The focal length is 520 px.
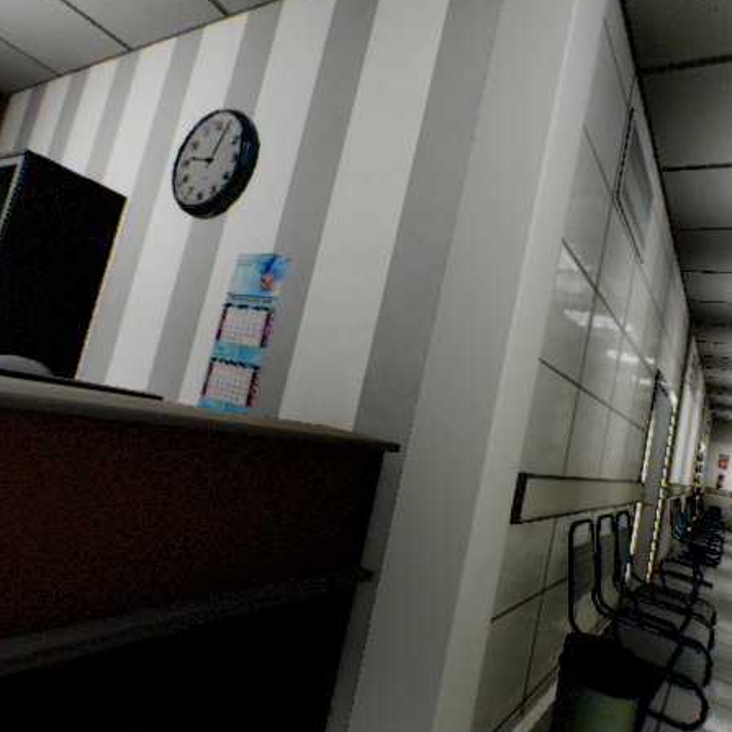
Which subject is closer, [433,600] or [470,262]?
[433,600]

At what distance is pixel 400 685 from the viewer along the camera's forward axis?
164 centimetres

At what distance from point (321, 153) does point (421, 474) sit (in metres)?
1.51

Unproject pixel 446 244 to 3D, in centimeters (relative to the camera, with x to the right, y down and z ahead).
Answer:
(30, -45, 189)

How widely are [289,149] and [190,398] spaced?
1268mm

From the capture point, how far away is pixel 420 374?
185 centimetres

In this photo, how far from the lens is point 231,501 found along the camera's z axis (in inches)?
52.3

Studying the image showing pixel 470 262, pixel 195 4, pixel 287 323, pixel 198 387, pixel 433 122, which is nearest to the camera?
pixel 470 262

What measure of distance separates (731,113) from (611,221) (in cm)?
98

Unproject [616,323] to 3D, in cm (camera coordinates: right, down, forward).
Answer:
(149, -25, 299)

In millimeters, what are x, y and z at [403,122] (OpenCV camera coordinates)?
(162, -1004, 2123)

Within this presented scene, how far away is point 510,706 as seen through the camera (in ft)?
7.27

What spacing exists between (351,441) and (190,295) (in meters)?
1.54

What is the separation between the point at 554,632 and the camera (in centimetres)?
268

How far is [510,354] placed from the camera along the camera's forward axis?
1647 millimetres

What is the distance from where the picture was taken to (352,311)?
2082 mm

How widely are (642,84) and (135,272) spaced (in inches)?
117

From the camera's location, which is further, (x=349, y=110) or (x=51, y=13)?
(x=51, y=13)

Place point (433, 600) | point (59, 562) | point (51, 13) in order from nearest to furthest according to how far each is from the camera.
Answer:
point (59, 562)
point (433, 600)
point (51, 13)

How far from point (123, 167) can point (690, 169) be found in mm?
3666

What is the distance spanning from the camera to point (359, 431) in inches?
76.9

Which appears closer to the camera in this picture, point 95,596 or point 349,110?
point 95,596

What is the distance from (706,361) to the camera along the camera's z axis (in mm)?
8432
